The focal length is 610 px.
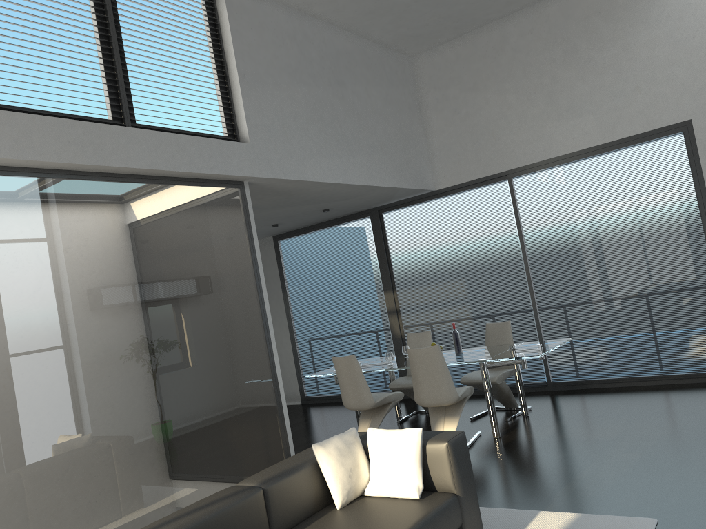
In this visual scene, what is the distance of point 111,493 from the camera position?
3.96 m

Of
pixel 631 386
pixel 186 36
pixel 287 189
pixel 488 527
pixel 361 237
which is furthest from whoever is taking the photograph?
pixel 361 237

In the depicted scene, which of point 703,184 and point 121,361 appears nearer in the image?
point 121,361

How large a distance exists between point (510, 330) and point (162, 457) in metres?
3.90

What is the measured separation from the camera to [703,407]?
17.9ft

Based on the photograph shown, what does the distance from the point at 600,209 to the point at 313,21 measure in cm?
375

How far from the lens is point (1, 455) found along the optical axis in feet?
11.4

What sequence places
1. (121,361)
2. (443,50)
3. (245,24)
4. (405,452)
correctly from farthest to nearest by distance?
(443,50) > (245,24) > (121,361) > (405,452)

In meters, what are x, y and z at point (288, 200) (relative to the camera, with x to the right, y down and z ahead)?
(-0.72, -0.71, 6.80)

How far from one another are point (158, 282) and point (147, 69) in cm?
168

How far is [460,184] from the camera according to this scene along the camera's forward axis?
781 centimetres

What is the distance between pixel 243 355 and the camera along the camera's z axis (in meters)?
5.06

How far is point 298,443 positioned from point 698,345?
440cm

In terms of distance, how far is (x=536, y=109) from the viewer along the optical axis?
718 cm

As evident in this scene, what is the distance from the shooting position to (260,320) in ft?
17.4

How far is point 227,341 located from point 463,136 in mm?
4329

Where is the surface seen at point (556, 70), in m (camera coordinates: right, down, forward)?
(2.34, -2.23, 7.02)

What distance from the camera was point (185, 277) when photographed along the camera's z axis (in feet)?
15.5

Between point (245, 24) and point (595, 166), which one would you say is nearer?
point (245, 24)

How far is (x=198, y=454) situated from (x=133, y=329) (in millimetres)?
1059

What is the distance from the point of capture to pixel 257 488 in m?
3.11

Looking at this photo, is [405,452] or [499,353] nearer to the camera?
[405,452]

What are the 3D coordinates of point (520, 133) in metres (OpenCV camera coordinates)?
(2.00, -1.56, 7.32)
